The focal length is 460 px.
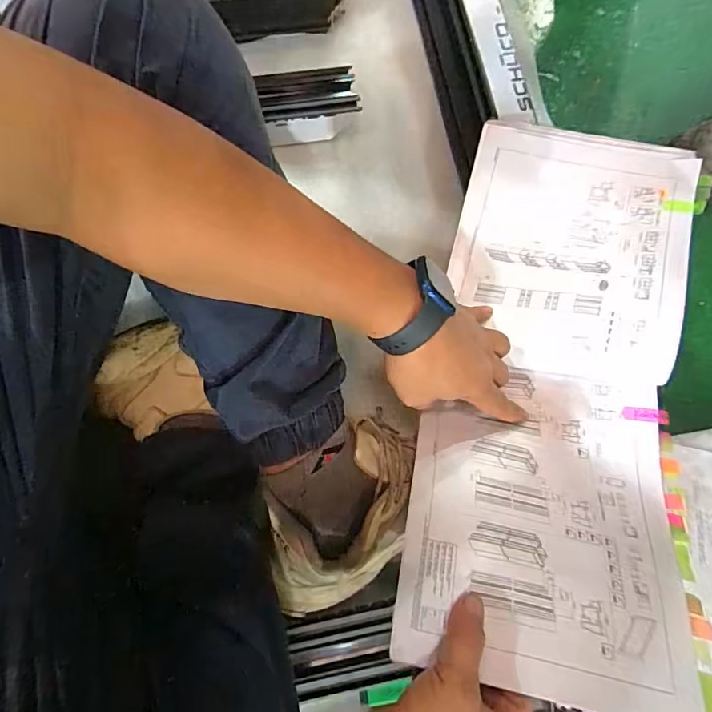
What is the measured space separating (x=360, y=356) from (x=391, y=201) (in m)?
0.192

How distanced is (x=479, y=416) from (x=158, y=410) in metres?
0.301

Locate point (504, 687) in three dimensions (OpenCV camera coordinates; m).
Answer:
(0.099, 0.220, 0.321)

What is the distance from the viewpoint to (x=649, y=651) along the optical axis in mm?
338

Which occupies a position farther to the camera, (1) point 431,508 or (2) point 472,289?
(2) point 472,289

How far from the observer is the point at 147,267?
0.893 ft

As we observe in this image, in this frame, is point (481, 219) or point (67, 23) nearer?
point (67, 23)

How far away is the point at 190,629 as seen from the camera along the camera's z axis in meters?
0.354

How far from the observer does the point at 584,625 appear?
34.4 centimetres

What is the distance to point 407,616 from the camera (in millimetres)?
351

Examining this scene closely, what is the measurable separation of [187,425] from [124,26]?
320 mm

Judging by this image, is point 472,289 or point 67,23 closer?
point 67,23

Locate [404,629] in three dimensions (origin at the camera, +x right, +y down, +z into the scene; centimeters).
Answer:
(3.5, 19.7, 34.6)

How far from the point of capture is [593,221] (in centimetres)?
47.1

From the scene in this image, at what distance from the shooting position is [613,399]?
439 mm

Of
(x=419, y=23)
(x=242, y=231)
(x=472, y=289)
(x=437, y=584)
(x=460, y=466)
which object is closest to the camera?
(x=242, y=231)

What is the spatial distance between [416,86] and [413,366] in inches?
16.73

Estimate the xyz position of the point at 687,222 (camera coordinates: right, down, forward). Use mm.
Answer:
(317, -129, 446)

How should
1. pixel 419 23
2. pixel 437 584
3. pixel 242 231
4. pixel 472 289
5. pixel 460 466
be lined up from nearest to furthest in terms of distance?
pixel 242 231
pixel 437 584
pixel 460 466
pixel 472 289
pixel 419 23

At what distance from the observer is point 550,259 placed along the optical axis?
47.1 centimetres

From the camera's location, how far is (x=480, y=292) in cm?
47.8

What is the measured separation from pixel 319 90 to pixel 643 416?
499 millimetres

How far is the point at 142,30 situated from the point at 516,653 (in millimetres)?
472
